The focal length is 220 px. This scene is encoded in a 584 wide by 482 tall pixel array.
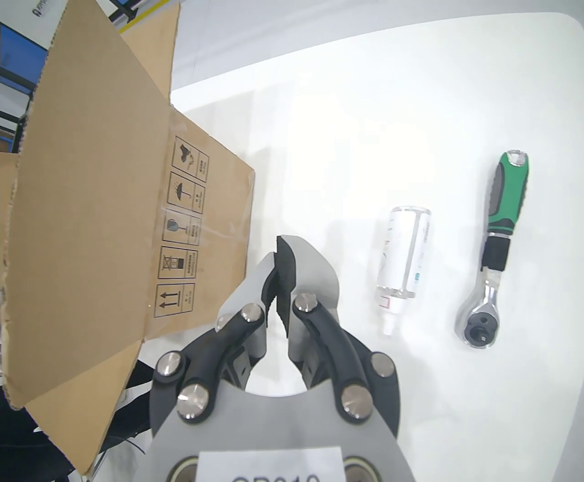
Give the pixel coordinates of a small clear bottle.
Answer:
(404, 256)

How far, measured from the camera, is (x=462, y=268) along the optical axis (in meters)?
0.231

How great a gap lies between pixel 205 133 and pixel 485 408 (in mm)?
425

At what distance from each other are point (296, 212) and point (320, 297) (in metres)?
0.241

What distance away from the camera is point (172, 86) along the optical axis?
1.553m

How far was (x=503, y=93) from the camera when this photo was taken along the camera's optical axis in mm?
223

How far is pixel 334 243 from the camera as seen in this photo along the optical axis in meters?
0.296

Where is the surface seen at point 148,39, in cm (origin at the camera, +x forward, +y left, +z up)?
(23.4, 15.8, 23.6)

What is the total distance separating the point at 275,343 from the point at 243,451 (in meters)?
0.288

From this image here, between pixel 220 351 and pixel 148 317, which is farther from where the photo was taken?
pixel 148 317

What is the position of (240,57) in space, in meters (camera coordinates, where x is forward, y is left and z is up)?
(1.315, 0.280, 1.153)

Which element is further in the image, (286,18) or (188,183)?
(286,18)

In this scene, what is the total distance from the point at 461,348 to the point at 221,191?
0.328 metres

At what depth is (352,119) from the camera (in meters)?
0.297

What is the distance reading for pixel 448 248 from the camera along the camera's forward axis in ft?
0.782

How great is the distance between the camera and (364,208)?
11.09 inches

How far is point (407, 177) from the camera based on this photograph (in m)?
0.262

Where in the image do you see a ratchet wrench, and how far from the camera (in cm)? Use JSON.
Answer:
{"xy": [500, 246], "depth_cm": 20.4}

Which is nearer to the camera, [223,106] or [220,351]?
[220,351]
